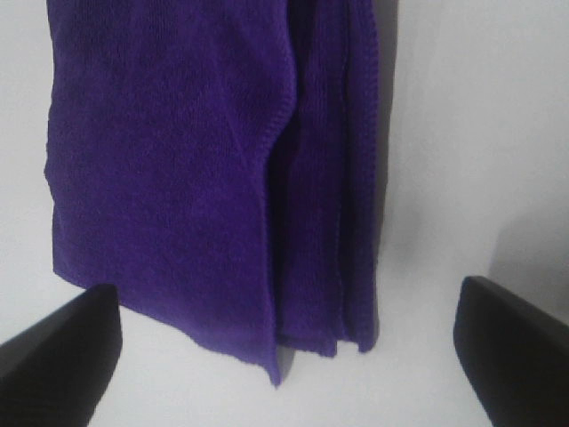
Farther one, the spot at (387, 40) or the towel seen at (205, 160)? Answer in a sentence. Comparing the towel seen at (205, 160) and the spot at (387, 40), the more distant object is the towel seen at (205, 160).
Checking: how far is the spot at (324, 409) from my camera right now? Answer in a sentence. From the lens, the spot at (324, 409) is about 0.179 metres away.
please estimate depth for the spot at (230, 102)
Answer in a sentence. From the lens, the spot at (230, 102) is about 0.161 metres away.
